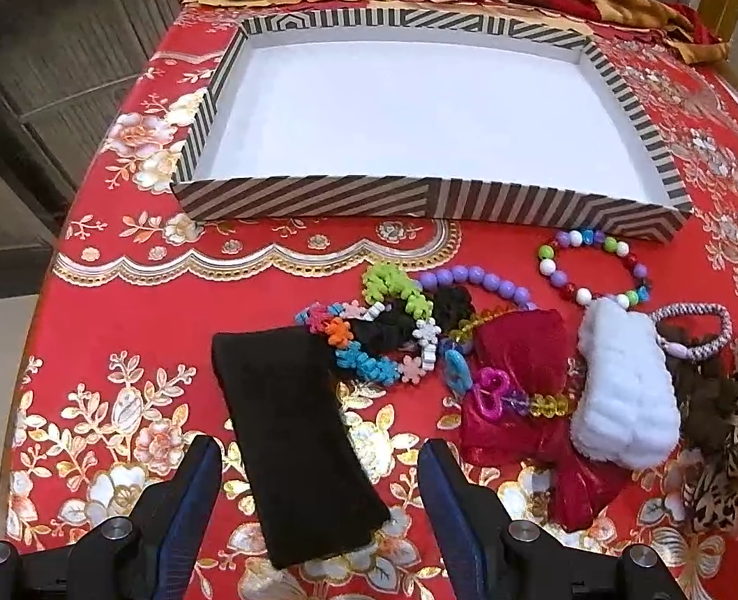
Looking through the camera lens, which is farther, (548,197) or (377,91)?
(377,91)

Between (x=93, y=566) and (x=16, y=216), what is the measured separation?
1377 mm

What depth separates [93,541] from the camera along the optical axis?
0.197 ft

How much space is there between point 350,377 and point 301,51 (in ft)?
1.019

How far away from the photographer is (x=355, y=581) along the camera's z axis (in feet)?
0.531

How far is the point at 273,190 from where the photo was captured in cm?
23.0

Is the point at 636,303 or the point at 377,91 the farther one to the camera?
the point at 377,91

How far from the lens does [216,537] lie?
0.558ft

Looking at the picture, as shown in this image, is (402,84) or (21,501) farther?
(402,84)

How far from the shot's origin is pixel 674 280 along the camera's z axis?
0.238 meters

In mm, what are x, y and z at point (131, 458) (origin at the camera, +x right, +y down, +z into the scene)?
(-121, 80, 186)

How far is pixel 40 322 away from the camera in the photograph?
8.31 inches

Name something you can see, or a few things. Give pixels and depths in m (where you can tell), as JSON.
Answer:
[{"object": "crimson bow", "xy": [522, 378], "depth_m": 0.183}, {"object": "striped tray", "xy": [310, 207], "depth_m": 0.244}, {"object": "purple bead bracelet", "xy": [484, 280]}, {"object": "white fluffy scrunchie", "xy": [623, 392], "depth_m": 0.157}, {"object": "black headband", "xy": [303, 441], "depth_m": 0.164}, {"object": "flower-link chain", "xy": [379, 350]}]

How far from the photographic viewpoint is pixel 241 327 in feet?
0.726

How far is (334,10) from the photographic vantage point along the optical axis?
328mm

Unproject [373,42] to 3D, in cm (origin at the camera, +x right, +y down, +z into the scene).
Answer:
(1.1, -24.2, 35.4)

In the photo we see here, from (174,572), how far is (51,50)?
3.442 ft

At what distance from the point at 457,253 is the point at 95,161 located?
0.897 feet
